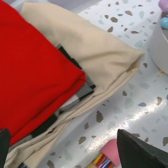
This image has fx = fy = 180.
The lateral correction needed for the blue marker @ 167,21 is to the right.
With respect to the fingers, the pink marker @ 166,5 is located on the right.
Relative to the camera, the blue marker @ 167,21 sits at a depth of 29.7 cm.
